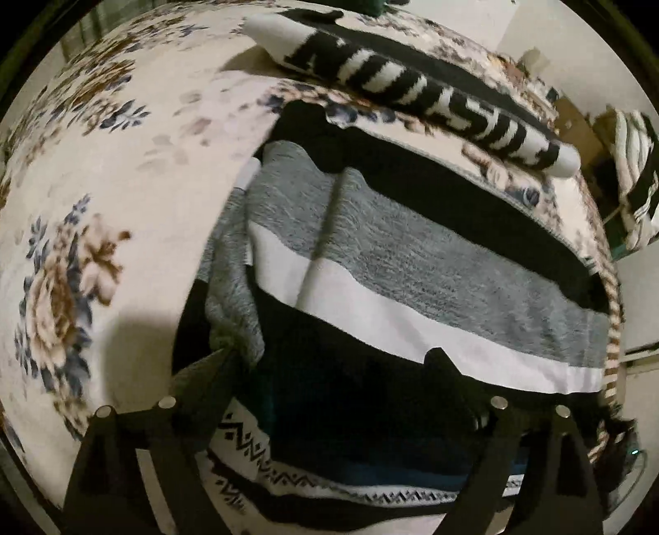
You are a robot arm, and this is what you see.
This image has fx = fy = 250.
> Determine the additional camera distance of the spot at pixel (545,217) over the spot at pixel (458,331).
101 mm
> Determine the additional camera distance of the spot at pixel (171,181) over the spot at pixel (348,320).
31 mm
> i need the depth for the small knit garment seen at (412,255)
165 mm
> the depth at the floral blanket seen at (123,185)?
161 mm
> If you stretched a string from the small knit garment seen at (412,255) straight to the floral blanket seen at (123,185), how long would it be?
250 mm
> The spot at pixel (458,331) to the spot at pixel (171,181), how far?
247 mm
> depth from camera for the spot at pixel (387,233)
167 mm
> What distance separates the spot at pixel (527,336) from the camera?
162 mm
